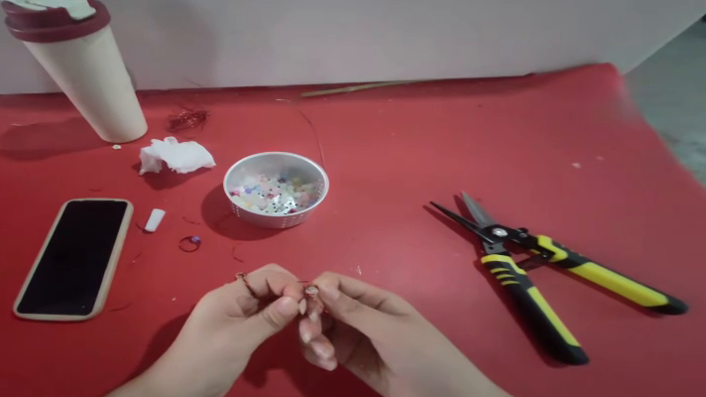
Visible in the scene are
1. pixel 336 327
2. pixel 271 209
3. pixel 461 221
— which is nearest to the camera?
pixel 336 327

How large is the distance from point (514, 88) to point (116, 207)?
22.58 inches

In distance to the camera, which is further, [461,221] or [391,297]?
[461,221]

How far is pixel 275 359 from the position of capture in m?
0.242

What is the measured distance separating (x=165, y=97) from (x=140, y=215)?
0.917 feet

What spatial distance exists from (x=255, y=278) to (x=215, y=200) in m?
0.166

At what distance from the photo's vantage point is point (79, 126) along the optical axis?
1.138ft

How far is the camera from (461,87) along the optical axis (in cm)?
55.3

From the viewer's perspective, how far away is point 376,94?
515 millimetres

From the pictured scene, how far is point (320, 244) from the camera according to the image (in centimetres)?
32.2

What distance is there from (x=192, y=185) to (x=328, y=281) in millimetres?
223

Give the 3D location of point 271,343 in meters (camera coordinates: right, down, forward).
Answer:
(-0.063, 0.160, 0.250)

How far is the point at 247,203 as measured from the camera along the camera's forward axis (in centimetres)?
32.4

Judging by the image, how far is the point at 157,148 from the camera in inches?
11.96

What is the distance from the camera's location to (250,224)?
12.42 inches

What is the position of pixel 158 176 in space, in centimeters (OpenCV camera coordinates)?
(-22.2, -3.7, 32.7)

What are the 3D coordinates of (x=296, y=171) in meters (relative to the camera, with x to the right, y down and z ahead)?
(-0.063, -0.041, 0.365)

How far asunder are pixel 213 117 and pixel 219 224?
8.98 inches

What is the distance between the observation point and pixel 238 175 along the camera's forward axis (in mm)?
337

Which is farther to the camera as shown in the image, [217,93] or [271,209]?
[217,93]

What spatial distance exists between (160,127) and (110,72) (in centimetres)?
12.2

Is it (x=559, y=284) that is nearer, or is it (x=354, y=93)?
(x=559, y=284)

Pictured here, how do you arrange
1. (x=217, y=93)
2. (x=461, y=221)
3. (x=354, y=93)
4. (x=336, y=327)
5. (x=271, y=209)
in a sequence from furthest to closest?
(x=354, y=93) → (x=217, y=93) → (x=461, y=221) → (x=271, y=209) → (x=336, y=327)
